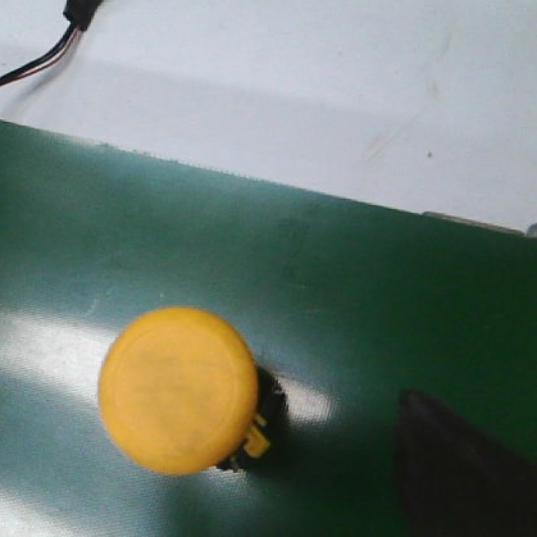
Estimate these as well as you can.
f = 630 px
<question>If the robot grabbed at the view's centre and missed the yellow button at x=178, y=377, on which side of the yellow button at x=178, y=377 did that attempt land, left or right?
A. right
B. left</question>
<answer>A. right</answer>
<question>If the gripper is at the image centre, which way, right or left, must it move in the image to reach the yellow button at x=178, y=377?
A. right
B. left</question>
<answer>B. left</answer>
